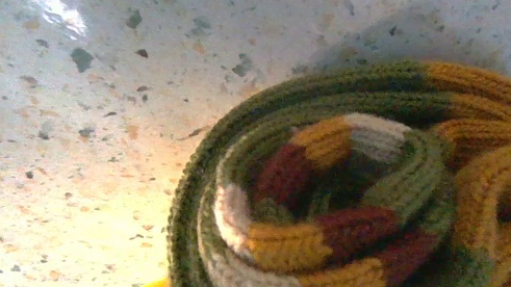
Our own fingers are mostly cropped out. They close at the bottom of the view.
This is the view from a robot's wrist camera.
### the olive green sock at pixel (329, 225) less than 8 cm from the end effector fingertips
Yes.

